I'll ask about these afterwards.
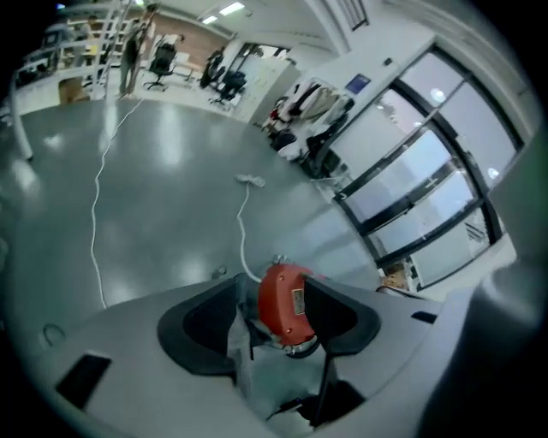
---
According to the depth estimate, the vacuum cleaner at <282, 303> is 0.25 m from the camera.
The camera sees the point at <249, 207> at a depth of 0.99 m.
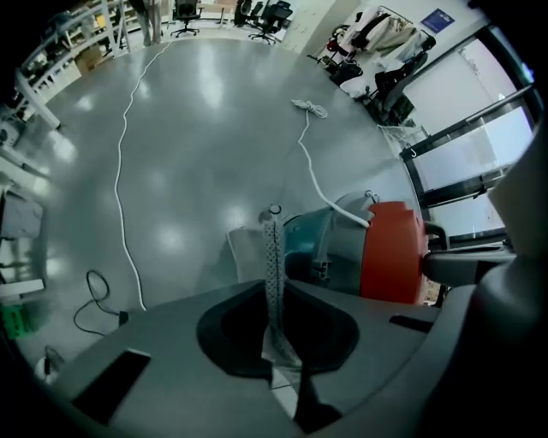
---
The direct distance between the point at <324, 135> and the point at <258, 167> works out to 0.56 m.
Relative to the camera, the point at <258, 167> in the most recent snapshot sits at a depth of 0.53 m.
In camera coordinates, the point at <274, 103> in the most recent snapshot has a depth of 0.65 m.
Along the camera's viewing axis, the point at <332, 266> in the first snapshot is 1.21 m out.
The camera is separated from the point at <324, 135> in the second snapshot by 0.74 m.
